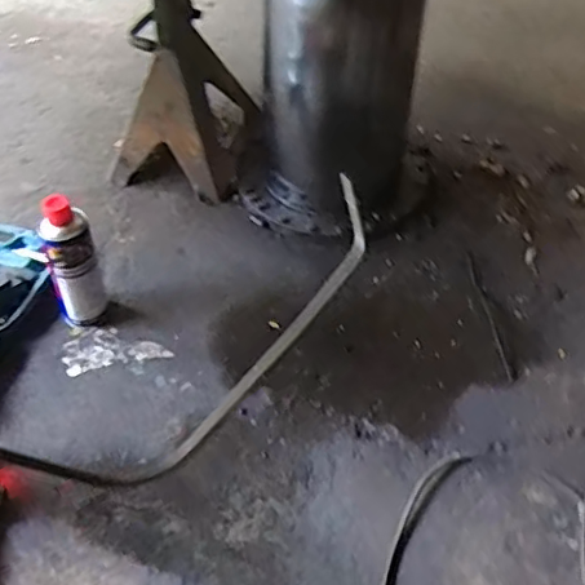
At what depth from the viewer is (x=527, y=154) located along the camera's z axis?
51.32 inches

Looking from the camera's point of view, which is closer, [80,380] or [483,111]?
[80,380]

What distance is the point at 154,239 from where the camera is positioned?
1.178 meters

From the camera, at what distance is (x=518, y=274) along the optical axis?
3.654 feet

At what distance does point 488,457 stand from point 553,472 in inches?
2.94

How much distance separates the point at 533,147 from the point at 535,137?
25mm

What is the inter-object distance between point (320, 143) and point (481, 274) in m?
0.319

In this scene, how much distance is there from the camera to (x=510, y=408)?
959mm

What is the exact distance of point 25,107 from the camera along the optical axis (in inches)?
57.29

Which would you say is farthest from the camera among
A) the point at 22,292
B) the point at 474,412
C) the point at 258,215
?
the point at 258,215

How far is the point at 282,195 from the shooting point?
3.923 feet

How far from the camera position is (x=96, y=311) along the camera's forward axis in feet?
3.475

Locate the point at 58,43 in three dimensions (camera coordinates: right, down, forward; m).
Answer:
(-0.554, -0.590, 1.648)

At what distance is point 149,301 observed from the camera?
3.572ft

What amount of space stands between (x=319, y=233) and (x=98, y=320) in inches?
14.38

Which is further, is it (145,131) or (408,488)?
(145,131)

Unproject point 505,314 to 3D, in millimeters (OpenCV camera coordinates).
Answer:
(306, 30, 1062)

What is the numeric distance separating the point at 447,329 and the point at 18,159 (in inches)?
33.89

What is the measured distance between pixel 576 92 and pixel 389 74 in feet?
1.874

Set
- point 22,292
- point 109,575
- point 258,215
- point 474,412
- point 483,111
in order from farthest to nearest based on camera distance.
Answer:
point 483,111 → point 258,215 → point 22,292 → point 474,412 → point 109,575

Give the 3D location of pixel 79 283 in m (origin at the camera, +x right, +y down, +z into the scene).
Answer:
(-0.324, -0.014, 1.088)

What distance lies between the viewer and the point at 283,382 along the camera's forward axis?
3.221ft

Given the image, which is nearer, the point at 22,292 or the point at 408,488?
the point at 408,488
